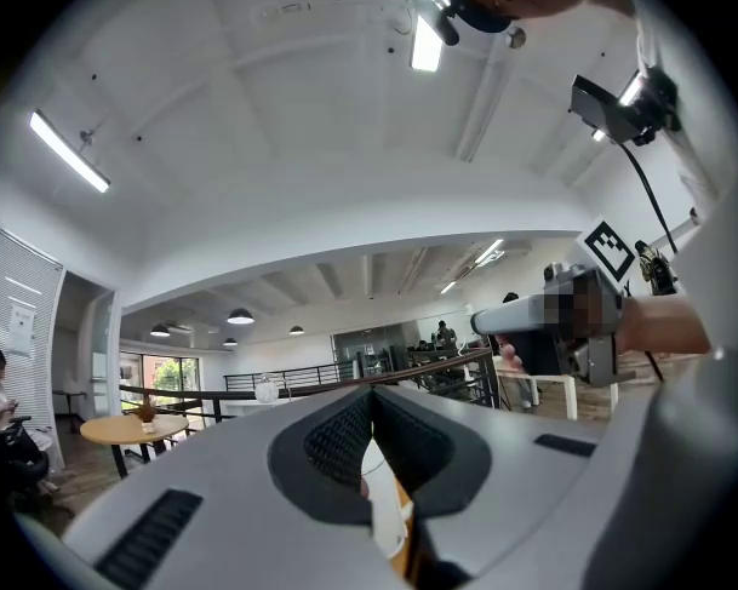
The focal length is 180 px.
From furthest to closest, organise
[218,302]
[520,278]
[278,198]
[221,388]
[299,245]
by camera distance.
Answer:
1. [221,388]
2. [218,302]
3. [520,278]
4. [278,198]
5. [299,245]

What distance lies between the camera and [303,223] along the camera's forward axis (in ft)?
5.741

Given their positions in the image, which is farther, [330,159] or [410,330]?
[410,330]

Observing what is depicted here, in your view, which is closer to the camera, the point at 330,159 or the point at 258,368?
the point at 330,159

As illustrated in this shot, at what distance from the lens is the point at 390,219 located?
176.1 centimetres

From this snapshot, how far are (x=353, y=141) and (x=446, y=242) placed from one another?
175.4 cm

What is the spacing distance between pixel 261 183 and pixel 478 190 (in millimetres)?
2761

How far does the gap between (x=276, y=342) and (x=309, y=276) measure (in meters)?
3.484

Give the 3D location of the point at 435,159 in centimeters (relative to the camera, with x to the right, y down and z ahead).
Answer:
(89.9, -182.8, 206.0)

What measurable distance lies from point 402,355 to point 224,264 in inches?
236.46

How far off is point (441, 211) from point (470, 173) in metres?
0.957

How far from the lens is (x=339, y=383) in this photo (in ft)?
4.488

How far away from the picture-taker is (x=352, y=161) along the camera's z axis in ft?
6.567

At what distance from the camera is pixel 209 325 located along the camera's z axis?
4708 millimetres

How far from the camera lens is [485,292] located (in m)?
5.680

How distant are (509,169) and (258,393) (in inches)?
153.91

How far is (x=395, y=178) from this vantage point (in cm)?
194.9

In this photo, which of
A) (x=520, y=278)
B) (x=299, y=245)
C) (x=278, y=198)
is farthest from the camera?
(x=520, y=278)

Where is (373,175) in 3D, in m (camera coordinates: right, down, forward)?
(0.061, -1.432, 1.957)

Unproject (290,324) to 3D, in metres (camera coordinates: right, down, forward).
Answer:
(-3.064, 1.131, 6.716)

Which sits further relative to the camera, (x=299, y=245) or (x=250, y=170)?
(x=250, y=170)

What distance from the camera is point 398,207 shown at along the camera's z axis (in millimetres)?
1814

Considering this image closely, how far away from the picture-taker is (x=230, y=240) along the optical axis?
1704 mm
